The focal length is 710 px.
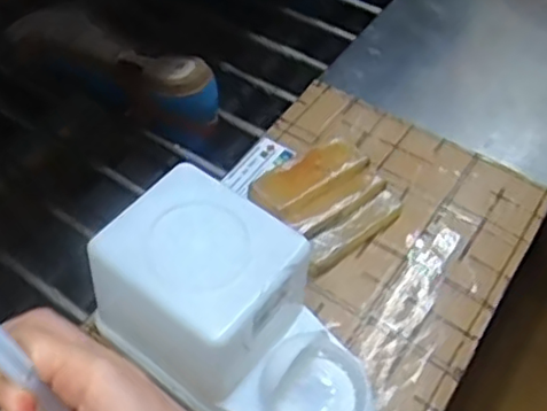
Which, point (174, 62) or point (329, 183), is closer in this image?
point (329, 183)

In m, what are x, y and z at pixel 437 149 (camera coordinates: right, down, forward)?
(0.144, -0.050, 0.642)

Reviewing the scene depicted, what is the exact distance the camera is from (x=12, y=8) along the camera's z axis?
1182 millimetres

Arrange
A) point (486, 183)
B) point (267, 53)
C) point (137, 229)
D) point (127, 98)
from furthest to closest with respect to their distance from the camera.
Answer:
point (267, 53)
point (127, 98)
point (486, 183)
point (137, 229)

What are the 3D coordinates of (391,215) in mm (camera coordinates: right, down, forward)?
(94, 7, 584)

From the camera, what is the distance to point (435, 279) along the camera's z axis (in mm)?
554

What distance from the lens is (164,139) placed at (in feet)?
2.299

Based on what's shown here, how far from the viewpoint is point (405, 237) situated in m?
0.581

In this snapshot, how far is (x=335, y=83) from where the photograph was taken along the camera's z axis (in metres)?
0.692

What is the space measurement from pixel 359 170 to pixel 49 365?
1.151 feet

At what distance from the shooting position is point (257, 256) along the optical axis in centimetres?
42.9

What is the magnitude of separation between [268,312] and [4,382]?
181 millimetres

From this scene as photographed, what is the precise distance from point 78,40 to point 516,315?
3.604 ft

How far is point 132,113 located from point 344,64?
220 mm

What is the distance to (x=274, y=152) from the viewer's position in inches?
24.73

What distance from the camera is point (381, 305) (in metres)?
0.541

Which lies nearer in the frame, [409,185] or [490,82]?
[409,185]

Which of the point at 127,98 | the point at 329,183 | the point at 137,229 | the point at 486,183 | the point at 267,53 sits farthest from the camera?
the point at 267,53

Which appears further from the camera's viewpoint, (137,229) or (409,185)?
(409,185)

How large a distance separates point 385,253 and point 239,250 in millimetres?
173

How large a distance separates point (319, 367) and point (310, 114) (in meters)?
0.260

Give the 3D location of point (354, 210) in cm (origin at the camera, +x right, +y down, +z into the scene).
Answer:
(6.4, 0.4, 57.8)

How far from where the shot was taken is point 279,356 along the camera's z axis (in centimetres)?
45.2
